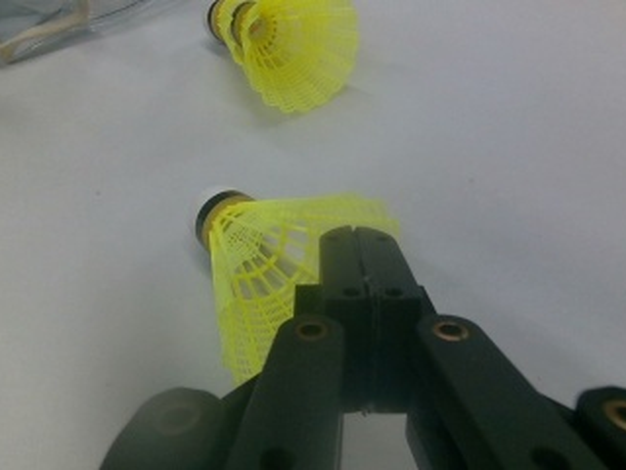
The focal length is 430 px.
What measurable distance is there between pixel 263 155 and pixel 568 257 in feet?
0.462

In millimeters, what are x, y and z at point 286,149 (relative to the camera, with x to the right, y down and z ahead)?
(-13, -42, 212)

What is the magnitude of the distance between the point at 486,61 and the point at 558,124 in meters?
0.064

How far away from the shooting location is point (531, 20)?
10.76 inches

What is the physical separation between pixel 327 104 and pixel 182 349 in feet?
0.487

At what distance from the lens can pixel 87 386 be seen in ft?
0.477

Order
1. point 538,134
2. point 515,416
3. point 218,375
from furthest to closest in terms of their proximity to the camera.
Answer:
1. point 538,134
2. point 218,375
3. point 515,416

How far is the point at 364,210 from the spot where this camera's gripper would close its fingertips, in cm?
7.3

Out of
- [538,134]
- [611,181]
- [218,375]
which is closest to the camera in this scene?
[218,375]

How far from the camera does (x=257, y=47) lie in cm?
24.5

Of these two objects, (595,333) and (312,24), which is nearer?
(595,333)

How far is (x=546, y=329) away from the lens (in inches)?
5.76

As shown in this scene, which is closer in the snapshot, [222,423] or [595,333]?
[222,423]

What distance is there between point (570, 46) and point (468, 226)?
161 mm

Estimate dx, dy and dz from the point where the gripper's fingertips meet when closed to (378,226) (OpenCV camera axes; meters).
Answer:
(0.017, -0.010, 0.064)

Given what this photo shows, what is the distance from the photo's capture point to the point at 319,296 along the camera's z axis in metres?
0.089

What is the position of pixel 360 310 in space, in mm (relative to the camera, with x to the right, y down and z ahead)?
(9, 15, 84)

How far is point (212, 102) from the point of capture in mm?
241

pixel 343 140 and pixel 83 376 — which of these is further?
pixel 343 140

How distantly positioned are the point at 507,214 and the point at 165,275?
14.4 cm

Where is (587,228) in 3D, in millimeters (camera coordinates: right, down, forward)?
(112, -3, 172)

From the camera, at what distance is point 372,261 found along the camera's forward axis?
97 millimetres

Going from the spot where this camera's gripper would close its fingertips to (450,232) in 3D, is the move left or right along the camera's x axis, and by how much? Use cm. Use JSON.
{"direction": "right", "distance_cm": 4.7}

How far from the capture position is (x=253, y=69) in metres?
0.222

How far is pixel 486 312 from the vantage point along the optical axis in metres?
0.152

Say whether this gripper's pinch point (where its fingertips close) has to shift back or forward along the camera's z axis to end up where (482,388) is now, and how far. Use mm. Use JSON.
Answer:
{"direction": "back", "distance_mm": 54}

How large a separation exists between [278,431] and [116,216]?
0.545 feet
